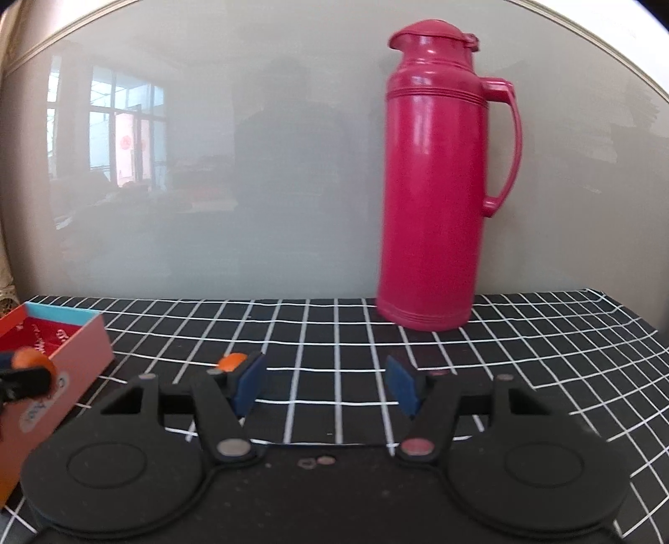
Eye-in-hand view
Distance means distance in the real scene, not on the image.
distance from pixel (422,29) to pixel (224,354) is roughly 451 millimeters
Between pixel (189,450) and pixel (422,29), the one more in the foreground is pixel (189,450).
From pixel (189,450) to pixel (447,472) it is 51 millimeters.
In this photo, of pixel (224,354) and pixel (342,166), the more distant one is pixel (342,166).
